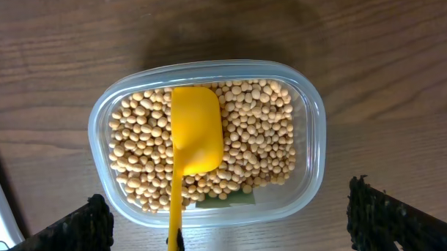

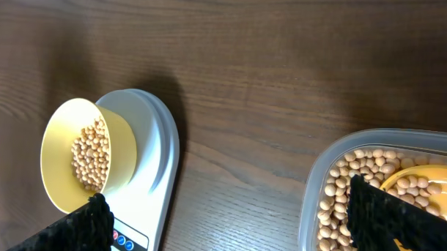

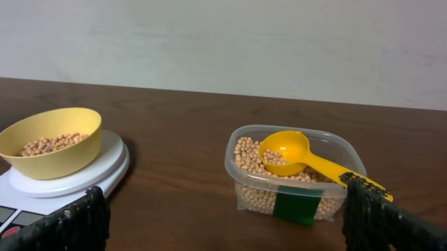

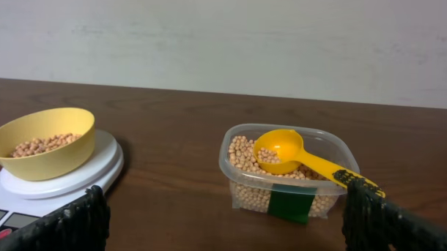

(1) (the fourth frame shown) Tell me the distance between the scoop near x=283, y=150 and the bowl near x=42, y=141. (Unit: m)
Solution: 0.333 meters.
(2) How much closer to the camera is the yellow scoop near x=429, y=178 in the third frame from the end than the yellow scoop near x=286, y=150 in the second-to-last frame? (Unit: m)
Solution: 0.184 meters.
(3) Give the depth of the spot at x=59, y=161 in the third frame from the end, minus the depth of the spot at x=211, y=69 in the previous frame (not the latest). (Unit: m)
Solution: -0.323 meters.
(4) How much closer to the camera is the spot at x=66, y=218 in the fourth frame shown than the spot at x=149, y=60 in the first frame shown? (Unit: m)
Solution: 0.141 meters.
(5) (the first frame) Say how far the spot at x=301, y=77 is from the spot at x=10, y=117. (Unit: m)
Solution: 0.271 meters.
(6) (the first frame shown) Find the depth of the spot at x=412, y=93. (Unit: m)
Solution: 0.223 meters.
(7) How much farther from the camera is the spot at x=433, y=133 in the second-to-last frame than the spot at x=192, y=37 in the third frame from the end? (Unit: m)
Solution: 0.189 meters.
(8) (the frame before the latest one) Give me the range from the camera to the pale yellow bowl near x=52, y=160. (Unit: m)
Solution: 0.259 meters.
